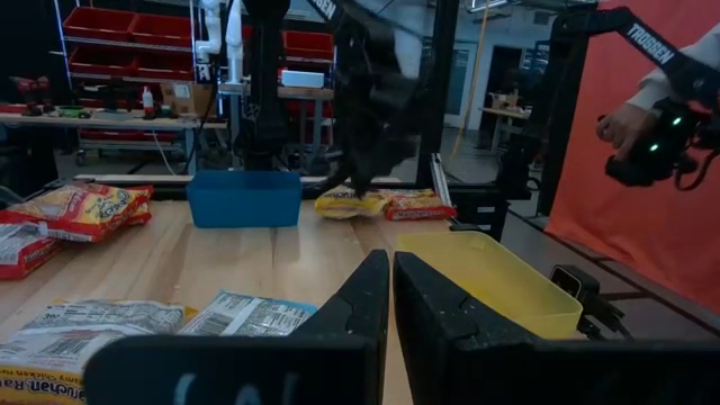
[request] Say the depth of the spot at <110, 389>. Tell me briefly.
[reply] Somewhere near 3.5 cm.
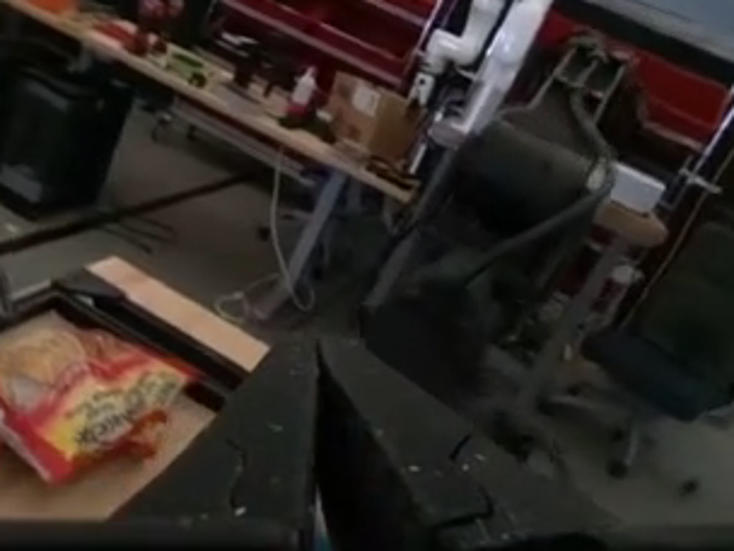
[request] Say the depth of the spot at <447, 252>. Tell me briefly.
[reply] Somewhere near 43.9 cm.
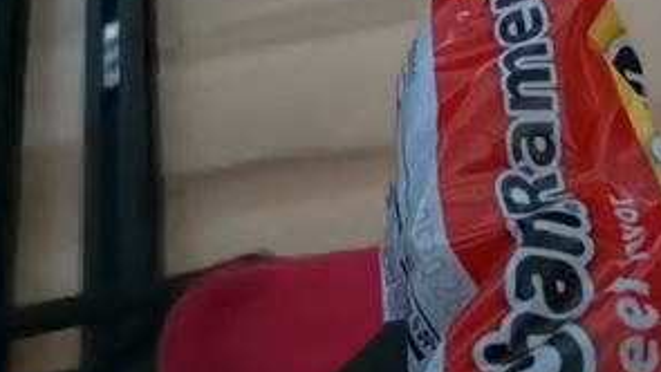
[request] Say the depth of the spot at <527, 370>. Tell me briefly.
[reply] Somewhere near 6.5 cm.
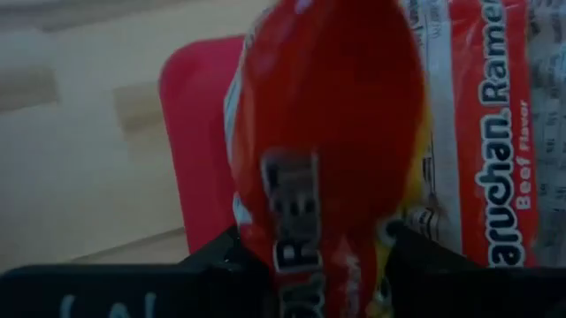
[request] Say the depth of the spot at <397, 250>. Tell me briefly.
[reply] Somewhere near 6.6 cm.
